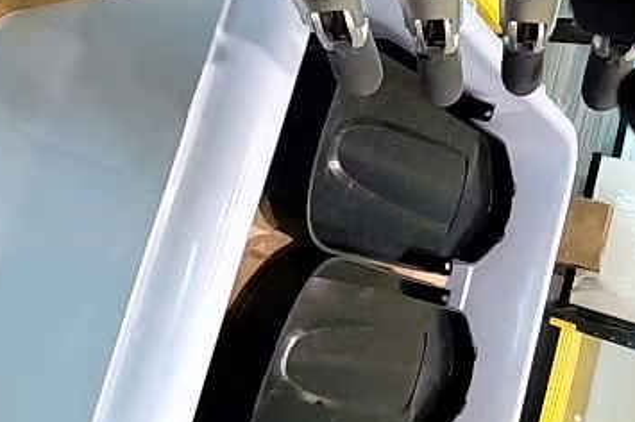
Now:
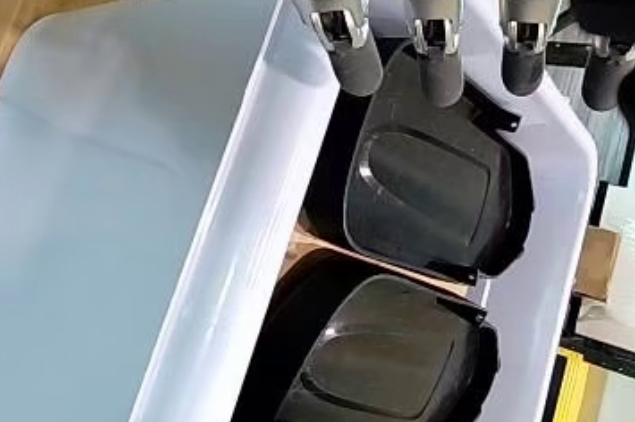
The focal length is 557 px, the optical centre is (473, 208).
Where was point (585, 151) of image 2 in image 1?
[566, 136]
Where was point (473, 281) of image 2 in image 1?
[448, 271]
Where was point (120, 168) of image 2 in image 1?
[81, 178]
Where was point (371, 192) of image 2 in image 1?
[341, 185]
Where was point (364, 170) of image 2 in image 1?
[332, 164]
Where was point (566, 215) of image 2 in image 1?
[547, 200]
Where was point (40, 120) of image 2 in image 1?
[3, 124]
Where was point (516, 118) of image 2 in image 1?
[490, 107]
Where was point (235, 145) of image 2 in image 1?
[183, 165]
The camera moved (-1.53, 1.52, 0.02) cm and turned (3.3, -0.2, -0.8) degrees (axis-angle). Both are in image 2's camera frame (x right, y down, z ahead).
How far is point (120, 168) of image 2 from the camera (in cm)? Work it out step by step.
In image 1: (81, 178)
Lens distortion: small
Without the rotation = (81, 178) rotated by (-3.3, 0.2, 0.8) degrees = (85, 205)
Disparity in y = 205 − 168 = 37 px
Pixels from centre = 205 − 208 = -3 px
Depth = (focal length × move down − pixels from centre × move ahead) ÷ disparity = (557 × 1.52 − (-3) × 0.02) ÷ 37 = (846.64 − (-0.06)) ÷ 37 = 846.7 ÷ 37 = 22.9 cm
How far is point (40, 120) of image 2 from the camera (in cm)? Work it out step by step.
In image 1: (3, 124)
Lens distortion: small
Without the rotation = (3, 124) rotated by (-3.3, 0.2, 0.8) degrees = (11, 150)
Disparity in y = 150 − 120 = 30 px
Pixels from centre = 150 − 208 = -58 px
Depth = (focal length × move down − pixels from centre × move ahead) ÷ disparity = (557 × 1.52 − (-58) × 0.02) ÷ 30 = (846.64 − (-1.16)) ÷ 30 = 847.8 ÷ 30 = 28.3 cm
